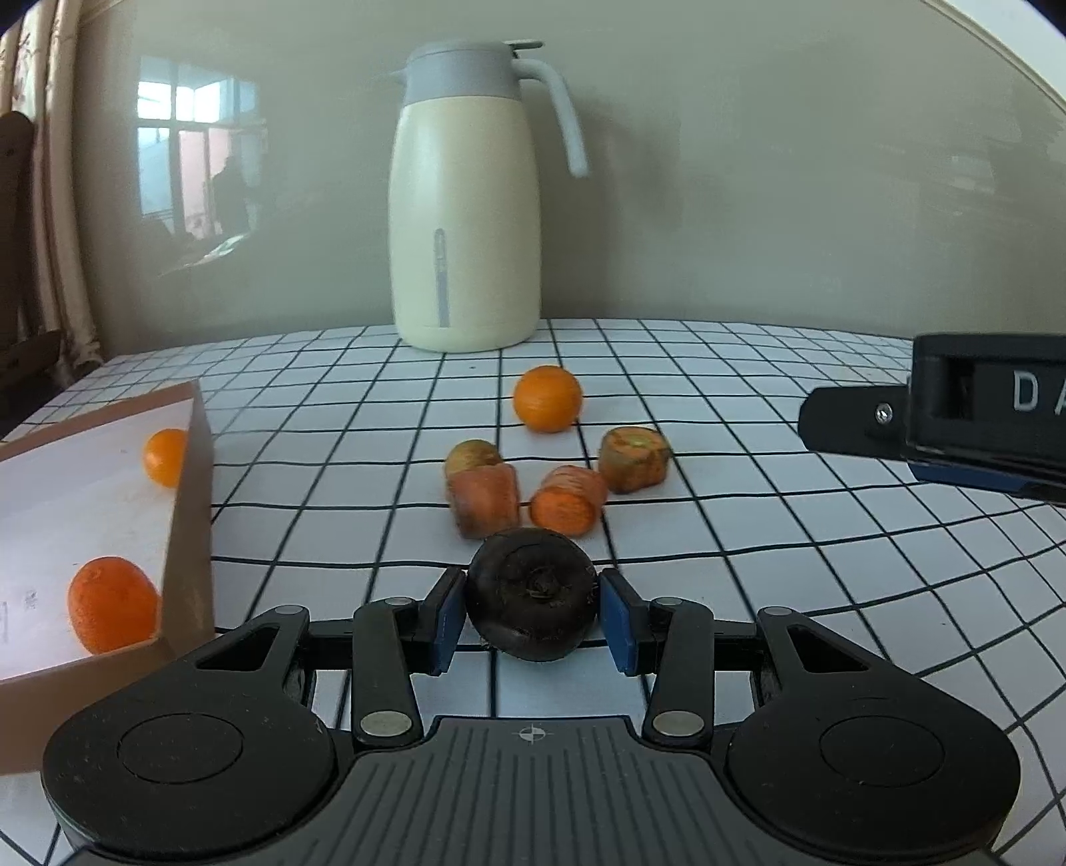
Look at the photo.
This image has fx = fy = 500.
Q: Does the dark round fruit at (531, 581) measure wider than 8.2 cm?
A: no
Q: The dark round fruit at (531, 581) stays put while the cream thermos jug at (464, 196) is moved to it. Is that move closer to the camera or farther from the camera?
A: closer
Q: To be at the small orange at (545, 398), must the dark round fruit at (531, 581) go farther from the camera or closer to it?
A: farther
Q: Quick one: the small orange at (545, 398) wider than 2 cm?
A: yes
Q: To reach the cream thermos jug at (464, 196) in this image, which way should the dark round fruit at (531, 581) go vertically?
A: up
